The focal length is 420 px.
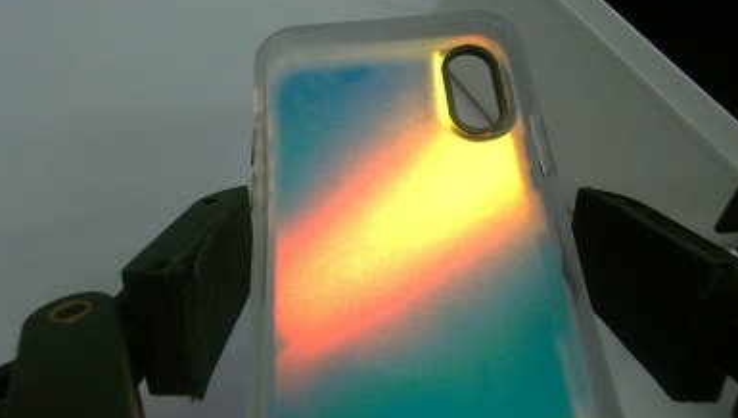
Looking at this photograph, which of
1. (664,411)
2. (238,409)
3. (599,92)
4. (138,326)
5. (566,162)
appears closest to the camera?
(138,326)

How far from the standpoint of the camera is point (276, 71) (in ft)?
0.32

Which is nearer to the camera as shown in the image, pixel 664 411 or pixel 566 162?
pixel 664 411

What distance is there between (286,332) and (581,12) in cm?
36.3

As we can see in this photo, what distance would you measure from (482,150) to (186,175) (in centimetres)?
13.7

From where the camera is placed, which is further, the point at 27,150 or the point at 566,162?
the point at 566,162

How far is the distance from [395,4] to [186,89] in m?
0.24

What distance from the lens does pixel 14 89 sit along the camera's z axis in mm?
167

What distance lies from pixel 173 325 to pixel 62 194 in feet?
0.40

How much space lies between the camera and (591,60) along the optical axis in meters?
0.26

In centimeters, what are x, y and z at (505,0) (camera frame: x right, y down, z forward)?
(9.5, -14.5, 28.9)

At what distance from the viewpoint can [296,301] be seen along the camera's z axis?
0.261 feet

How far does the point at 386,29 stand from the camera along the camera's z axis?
0.328 ft

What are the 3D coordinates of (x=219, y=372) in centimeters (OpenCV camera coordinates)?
(-5.1, 5.6, 14.2)

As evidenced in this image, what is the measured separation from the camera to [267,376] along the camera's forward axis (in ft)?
0.25

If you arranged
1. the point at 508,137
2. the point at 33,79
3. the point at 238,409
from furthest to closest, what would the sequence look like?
the point at 33,79
the point at 238,409
the point at 508,137

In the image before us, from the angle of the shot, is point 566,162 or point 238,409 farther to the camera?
point 566,162

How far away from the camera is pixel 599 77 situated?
259 mm

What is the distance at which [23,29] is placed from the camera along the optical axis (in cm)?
18.5

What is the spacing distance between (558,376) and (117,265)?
5.64 inches

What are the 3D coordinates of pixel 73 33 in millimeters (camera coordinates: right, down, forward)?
(-142, -84, 197)

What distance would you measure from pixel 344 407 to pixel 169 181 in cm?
13.9

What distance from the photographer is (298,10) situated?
0.980 ft
